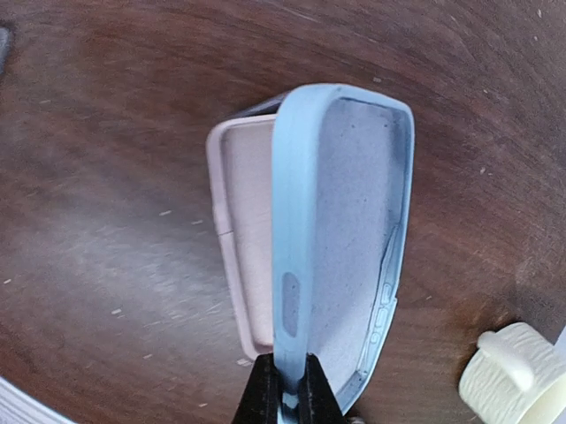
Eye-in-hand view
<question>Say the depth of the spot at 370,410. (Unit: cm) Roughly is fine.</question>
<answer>23 cm.</answer>
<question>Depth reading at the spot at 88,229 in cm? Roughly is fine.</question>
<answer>18 cm.</answer>
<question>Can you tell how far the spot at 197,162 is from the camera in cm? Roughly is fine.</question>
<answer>18 cm.</answer>
